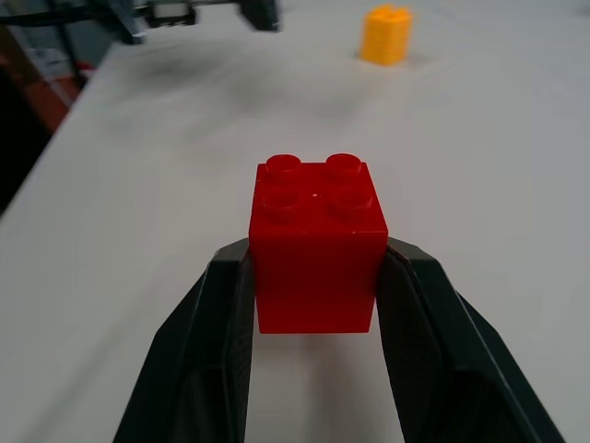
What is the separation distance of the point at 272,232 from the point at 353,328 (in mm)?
41

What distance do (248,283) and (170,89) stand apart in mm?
260

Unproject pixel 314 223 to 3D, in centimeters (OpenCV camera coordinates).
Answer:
(0.6, 0.1, 8.3)

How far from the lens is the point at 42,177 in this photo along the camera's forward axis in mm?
209

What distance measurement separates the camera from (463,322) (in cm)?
6.1

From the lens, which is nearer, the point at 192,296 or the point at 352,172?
the point at 192,296

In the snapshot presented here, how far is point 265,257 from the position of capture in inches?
3.36

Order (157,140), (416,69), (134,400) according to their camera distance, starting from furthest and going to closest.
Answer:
1. (416,69)
2. (157,140)
3. (134,400)

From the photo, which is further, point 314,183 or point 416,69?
point 416,69

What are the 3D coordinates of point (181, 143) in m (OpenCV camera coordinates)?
(-0.069, -0.049, 0.231)

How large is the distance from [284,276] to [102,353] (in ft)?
0.269

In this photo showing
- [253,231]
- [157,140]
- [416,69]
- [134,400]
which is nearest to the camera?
[134,400]

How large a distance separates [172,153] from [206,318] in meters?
0.178

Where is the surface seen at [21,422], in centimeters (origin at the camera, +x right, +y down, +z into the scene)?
(-8.3, 6.2, 11.1)

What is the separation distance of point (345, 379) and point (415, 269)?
0.058 metres

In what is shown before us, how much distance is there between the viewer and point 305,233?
81mm

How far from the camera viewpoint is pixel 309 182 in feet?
0.313

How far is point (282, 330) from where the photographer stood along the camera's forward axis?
0.104m

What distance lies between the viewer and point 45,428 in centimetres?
11.0

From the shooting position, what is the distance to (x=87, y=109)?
0.888 ft

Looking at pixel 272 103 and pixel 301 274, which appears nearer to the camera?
pixel 301 274

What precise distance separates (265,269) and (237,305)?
0.022m

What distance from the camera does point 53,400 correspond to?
11.6cm
